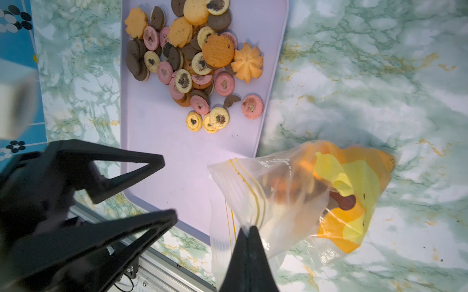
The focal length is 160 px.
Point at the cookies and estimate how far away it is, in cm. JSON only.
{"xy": [197, 63], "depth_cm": 22.7}
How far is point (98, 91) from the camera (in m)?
0.339
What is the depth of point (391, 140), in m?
0.190
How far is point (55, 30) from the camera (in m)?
0.354
